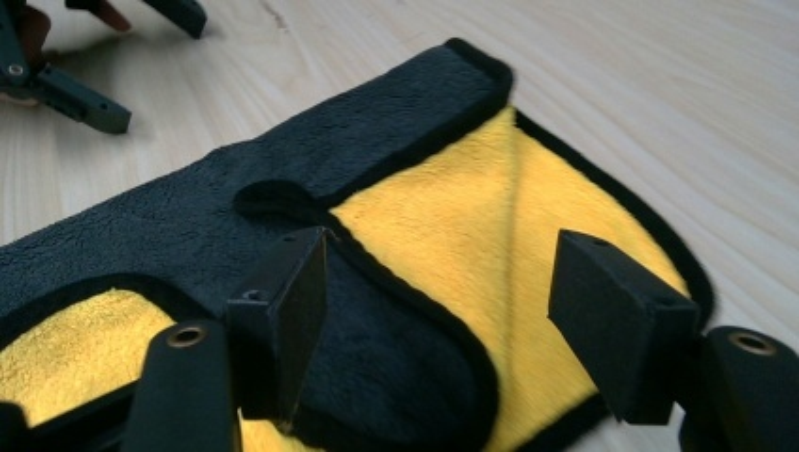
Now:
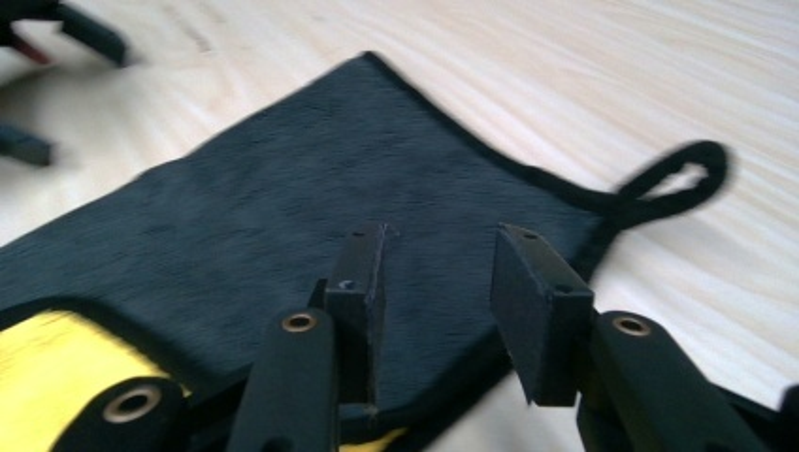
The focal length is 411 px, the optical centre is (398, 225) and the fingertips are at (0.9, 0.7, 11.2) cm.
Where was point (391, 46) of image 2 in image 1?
[477, 36]
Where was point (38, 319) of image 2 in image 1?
[106, 296]
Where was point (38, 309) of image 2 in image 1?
[109, 285]
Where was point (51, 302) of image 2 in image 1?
[123, 278]
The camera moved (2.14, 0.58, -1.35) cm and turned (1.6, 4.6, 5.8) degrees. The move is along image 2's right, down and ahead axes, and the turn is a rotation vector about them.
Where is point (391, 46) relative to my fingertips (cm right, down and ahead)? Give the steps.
In image 1: (477, 36)
Lens distortion: small
Without the rotation = (477, 36) rotated by (-1.6, -4.6, -5.8) degrees = (424, 46)
Parallax in x = 424 − 391 = 33 px
Pixels from centre = 424 − 398 = 26 px
Depth = (focal length × move right − pixels from centre × move ahead) / parallax = (411 × 2.14 − 26 × (-1.35)) / 33 = (879.54 − (-35.1)) / 33 = 914.64 / 33 = 27.7 cm
Right of the camera = (x − centre x) × depth / focal length = (391 − 398) × 27.7 / 411 = -0.5 cm
Down from the camera = (y − centre y) × depth / focal length = (46 − 225) × 27.7 / 411 = -12.1 cm
From the fingertips = (right, down, depth) − fingertips = (-0.5, -12.1, 27.7) − (0.9, 0.7, 11.2) = (-1.4, -12.8, 16.5) cm
Would the fingertips close on that exact spot? no
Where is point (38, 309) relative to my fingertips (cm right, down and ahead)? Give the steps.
In image 1: (109, 285)
Lens distortion: small
Without the rotation = (109, 285) rotated by (-1.6, -4.6, -5.8) degrees = (64, 334)
Parallax in x = 64 − 38 = 26 px
Pixels from centre = 64 − 398 = -334 px
Depth = (focal length × move right − pixels from centre × move ahead) / parallax = (411 × 2.14 − (-334) × (-1.35)) / 26 = (879.54 − 450.9) / 26 = 428.64 / 26 = 16.5 cm
Right of the camera ≈ -14.6 cm
Down from the camera ≈ 3.4 cm
From the fingertips = (right, down, depth) − fingertips = (-14.6, 3.4, 16.5) − (0.9, 0.7, 11.2) = (-15.5, 2.7, 5.3) cm
Would the fingertips close on that exact spot? no
